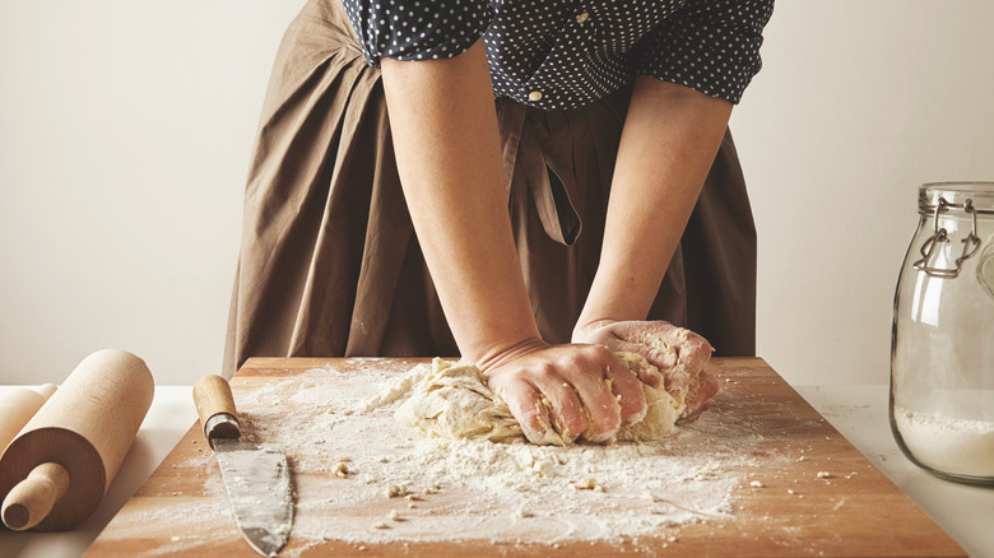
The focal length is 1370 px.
Can you estimate how wide the metal clasp on jar at 944,237 actually is in metres? Reply in plain English. Answer: The real-world width of the metal clasp on jar at 944,237 is close to 0.05 m.
Length of the straight line joining the knife at 246,470 and the metal clasp on jar at 944,237 in metres? Reply in plain English. Answer: Between the knife at 246,470 and the metal clasp on jar at 944,237, the distance is 0.71 m.
